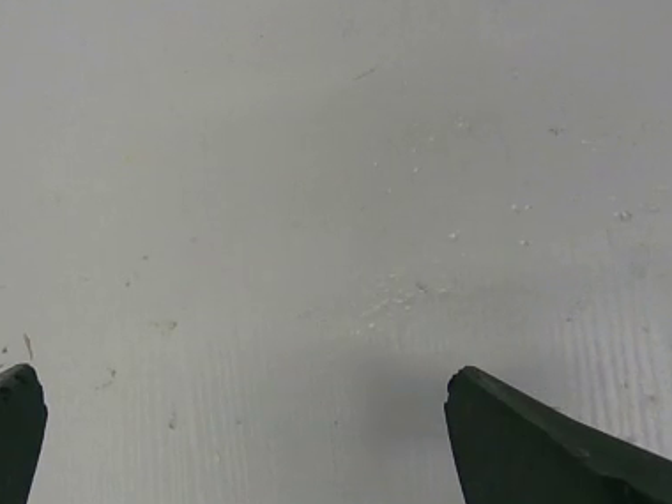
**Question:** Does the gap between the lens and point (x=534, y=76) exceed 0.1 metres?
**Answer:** yes

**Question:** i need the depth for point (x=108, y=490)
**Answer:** 0.336 metres

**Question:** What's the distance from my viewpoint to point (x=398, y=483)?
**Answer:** 0.304 metres

